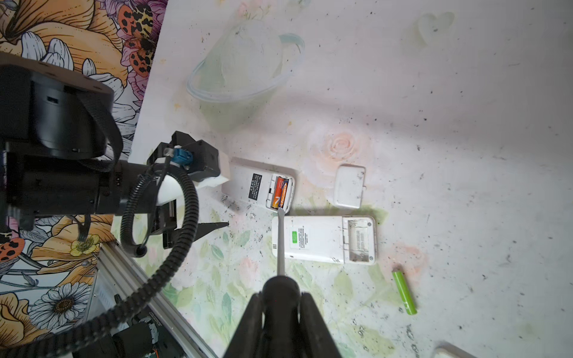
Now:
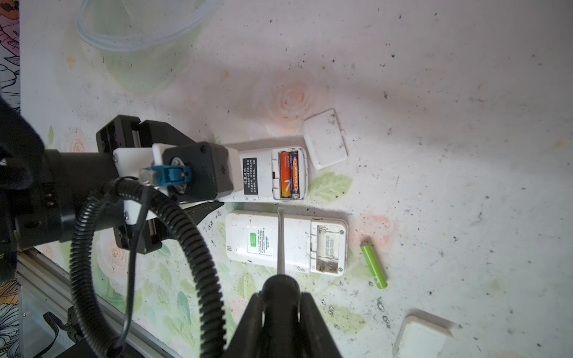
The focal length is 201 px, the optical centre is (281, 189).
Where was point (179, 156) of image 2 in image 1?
moved
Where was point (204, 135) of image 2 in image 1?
[266, 165]
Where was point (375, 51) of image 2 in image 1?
[410, 115]
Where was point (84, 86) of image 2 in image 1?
[182, 124]
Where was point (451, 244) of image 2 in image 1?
[481, 281]
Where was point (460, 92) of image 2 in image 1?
[484, 150]
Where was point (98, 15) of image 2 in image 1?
[203, 78]
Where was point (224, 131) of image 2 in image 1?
[282, 164]
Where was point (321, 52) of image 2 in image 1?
[366, 112]
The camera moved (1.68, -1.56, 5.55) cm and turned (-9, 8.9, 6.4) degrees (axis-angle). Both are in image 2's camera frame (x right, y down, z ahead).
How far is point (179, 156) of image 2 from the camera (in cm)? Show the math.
In image 1: it moved, so can't triangulate
Depth by eye ≈ 12.9 cm
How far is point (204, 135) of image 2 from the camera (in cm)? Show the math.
In image 1: (266, 165)
Lens distortion: small
With the camera's turn undone = (266, 165) rotated by (9, -8.9, -6.4) degrees = (228, 135)
Shift in x = 228 − 204 = 24 px
Pixels from centre = 228 − 281 = -53 px
Depth = (focal length × move right − pixels from centre × move ahead) ÷ shift = (201 × 1.68 − (-53) × 5.55) ÷ 24 = (337.68 − (-294.15)) ÷ 24 = 631.83 ÷ 24 = 26.3 cm
